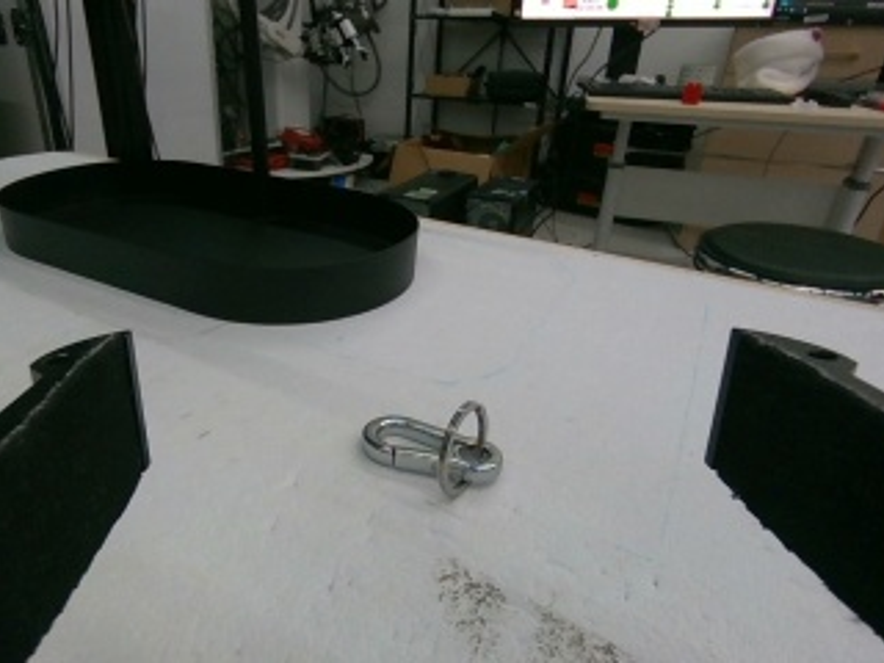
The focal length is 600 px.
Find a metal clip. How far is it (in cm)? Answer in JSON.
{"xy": [446, 457], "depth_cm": 18.9}
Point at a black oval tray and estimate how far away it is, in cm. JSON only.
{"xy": [238, 244], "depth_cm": 39.3}
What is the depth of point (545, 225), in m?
2.485
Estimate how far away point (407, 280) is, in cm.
33.0
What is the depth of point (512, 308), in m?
0.315
